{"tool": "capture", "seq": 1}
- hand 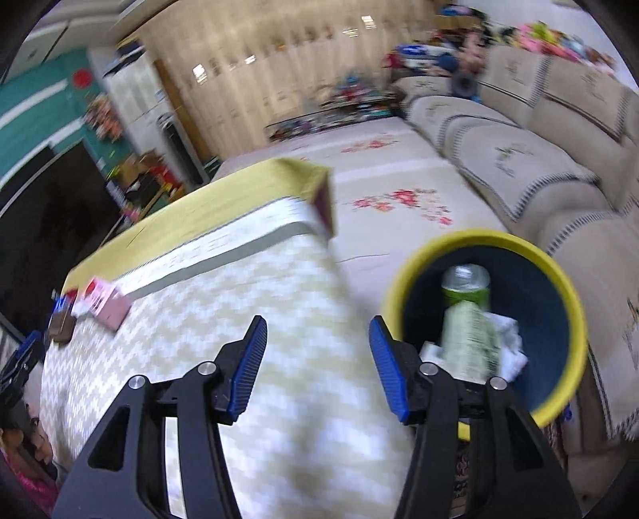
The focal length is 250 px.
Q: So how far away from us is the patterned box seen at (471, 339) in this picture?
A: 8.3 inches
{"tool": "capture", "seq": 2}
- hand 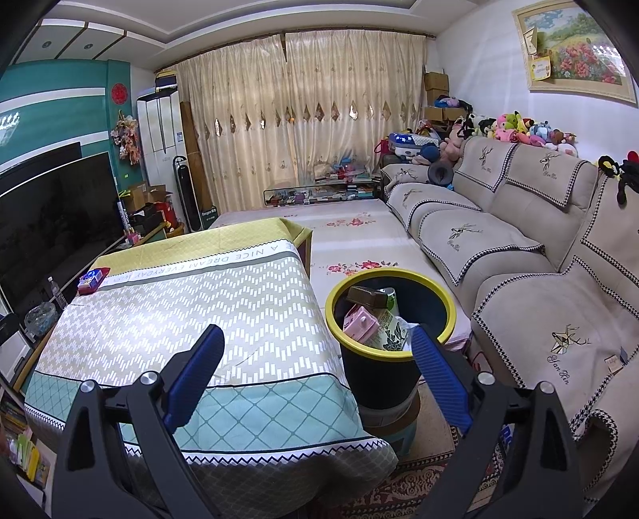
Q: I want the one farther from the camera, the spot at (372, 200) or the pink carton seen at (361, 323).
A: the spot at (372, 200)
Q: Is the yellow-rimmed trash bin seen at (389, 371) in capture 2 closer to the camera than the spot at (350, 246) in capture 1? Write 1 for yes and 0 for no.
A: 1
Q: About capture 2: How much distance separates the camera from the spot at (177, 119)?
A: 82.4 inches
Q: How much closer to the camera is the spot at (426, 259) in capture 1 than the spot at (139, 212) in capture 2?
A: 62.2 inches
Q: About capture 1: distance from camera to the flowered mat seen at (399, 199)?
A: 43.1 inches
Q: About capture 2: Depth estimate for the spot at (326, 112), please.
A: 98.5 inches
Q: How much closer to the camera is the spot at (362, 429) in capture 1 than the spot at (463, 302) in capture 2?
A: 32.5 inches
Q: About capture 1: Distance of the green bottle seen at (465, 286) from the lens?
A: 9.4 inches
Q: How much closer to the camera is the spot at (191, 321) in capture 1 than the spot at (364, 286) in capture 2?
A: 11.2 inches
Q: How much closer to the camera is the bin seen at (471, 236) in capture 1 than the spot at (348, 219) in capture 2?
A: 72.9 inches
